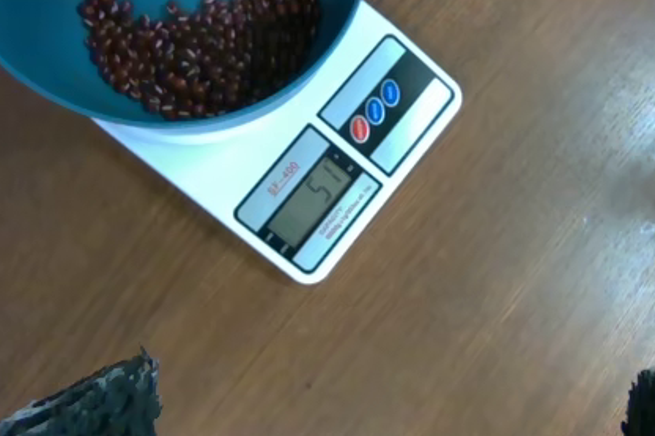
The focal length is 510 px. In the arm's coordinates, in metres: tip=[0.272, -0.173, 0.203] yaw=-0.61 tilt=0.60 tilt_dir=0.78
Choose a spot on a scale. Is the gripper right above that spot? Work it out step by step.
Scale: at (295, 173)
Going straight down, the gripper lands at: (357, 318)
Gap right in the picture ≈ -0.038 m
Gap up in the picture ≈ 0.082 m
Picture right, in the arm's axes = (cos(yaw), sin(yaw)) = (cos(-0.61), sin(-0.61)) = (0.820, -0.573)
Picture up, in the arm's axes = (-sin(yaw), cos(yaw)) = (0.573, 0.820)
Move = gap right * picture right + gap up * picture up = -0.038 * (0.820, -0.573) + 0.082 * (0.573, 0.820) = (0.016, 0.089) m
Target = tip + move = (0.272, -0.173) + (0.016, 0.089) = (0.288, -0.084) m
Distance to move = sqrt(0.016^2 + 0.089^2) = 0.090 m
Lined up (within 0.02 m)? 0.090 >= 0.02, so no
